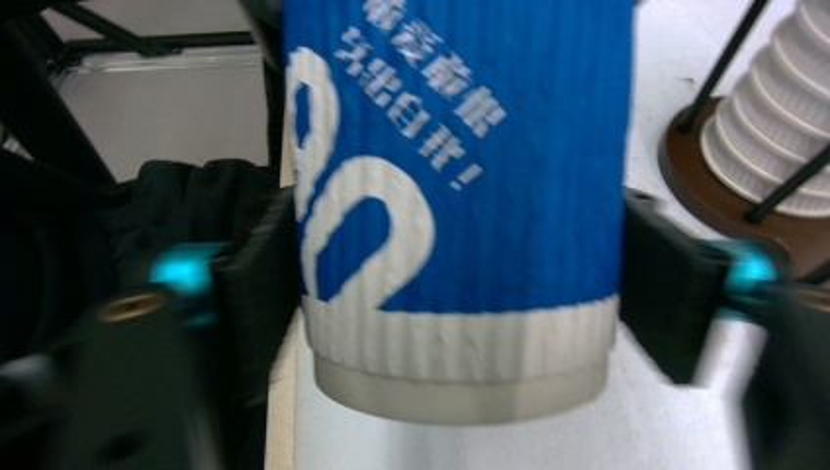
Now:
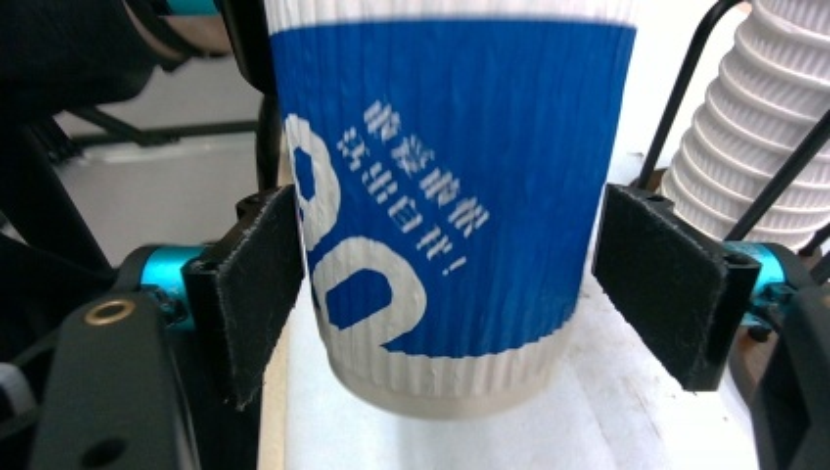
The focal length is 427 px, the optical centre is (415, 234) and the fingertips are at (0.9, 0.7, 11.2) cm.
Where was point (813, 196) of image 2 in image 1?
out of view
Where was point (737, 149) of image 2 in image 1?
[798, 105]
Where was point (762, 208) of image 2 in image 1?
[812, 170]
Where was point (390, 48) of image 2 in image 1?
out of view
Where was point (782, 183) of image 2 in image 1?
out of view
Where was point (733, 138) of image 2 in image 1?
[795, 92]
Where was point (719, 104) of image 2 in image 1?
[787, 49]
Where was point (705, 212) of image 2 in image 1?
[746, 168]
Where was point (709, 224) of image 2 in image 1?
[748, 181]
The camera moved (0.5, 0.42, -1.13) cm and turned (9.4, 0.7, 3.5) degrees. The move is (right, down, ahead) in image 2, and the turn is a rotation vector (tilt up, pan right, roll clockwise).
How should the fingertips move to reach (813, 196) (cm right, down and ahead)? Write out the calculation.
Same point in image 1: out of view, so can't triangulate
Depth ≈ 19.0 cm
Right of the camera ≈ 17.9 cm
Down from the camera ≈ -1.7 cm
Offset = (right, down, depth) - fingertips = (17.9, -1.7, 19.0) - (0.9, 0.7, 11.2) = (17.0, -2.4, 7.8) cm
Between the fingers? no
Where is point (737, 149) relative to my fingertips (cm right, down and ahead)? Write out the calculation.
Same point in image 1: (798, 105)
Lens distortion: small
Corrected for the turn = (798, 105) rotated by (-9.4, -0.7, -3.5) degrees = (768, 158)
Parallax in x = 768 - 737 = 31 px
Pixels from centre = 768 - 415 = 353 px
Depth = (focal length * move right - pixels from centre * move ahead) / parallax = (427 * 0.5 - 353 * (-1.13)) / 31 = (213.5 - (-398.89)) / 31 = 612.39 / 31 = 19.8 cm
Right of the camera ≈ 15.1 cm
Down from the camera ≈ -4.0 cm
Offset = (right, down, depth) - fingertips = (15.1, -4.0, 19.8) - (0.9, 0.7, 11.2) = (14.2, -4.7, 8.6) cm
Between the fingers? no
